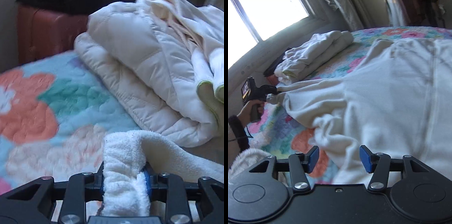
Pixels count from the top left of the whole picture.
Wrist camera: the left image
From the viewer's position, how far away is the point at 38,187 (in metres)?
0.086

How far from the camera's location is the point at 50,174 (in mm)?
170

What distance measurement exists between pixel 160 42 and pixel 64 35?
0.801ft

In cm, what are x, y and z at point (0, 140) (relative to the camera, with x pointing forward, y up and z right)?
(18.6, -3.0, -12.9)

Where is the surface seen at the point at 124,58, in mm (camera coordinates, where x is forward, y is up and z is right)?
(258, 77, 17)

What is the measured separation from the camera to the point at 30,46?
1.615ft

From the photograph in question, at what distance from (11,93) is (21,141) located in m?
0.087

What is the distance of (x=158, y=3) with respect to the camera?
26.3 centimetres

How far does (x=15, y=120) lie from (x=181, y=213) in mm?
212

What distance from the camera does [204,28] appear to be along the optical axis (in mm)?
230

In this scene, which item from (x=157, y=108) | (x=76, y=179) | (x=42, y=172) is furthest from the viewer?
(x=157, y=108)

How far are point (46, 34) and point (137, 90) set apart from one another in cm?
29.4

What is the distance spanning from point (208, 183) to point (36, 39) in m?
0.506

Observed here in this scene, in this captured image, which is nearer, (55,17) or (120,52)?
(120,52)

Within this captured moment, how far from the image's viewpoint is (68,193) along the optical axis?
8.0cm

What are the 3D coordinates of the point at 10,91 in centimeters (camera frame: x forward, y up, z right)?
(24.3, 3.2, -14.9)

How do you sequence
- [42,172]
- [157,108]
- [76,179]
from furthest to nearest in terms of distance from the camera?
[157,108], [42,172], [76,179]

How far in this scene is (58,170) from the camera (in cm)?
17.4

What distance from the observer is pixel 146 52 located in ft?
0.793

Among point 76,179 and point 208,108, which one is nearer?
point 76,179

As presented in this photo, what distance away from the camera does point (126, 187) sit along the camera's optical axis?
0.318 feet

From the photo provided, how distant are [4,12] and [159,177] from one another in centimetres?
63.7

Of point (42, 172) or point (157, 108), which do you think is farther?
point (157, 108)
